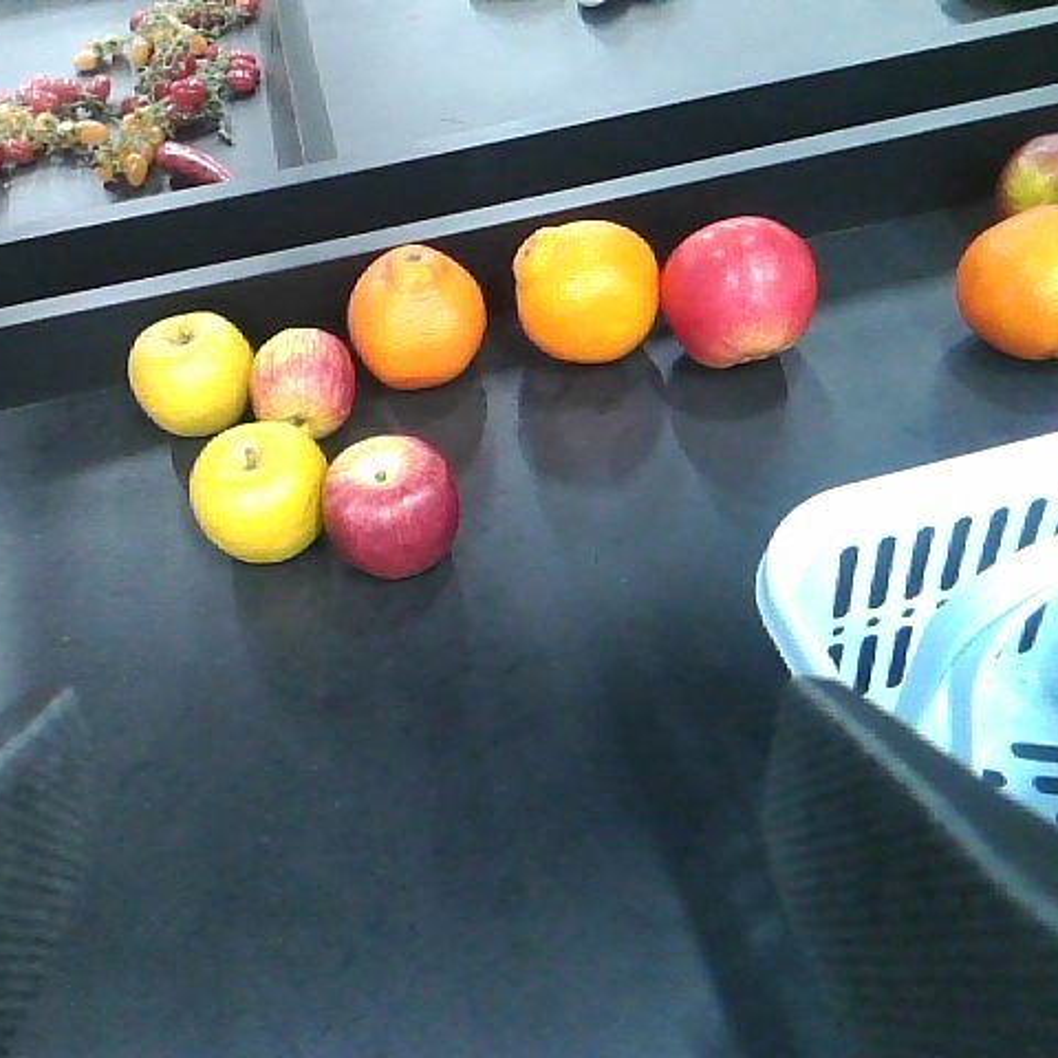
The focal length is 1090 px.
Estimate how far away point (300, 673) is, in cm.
58.8
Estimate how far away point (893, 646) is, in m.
0.50
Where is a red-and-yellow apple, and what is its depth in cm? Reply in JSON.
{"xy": [305, 369], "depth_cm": 67.8}
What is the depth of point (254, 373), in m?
0.69
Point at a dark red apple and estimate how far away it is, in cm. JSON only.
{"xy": [739, 285], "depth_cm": 65.2}
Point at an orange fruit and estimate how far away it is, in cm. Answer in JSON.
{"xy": [1048, 274], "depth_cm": 62.3}
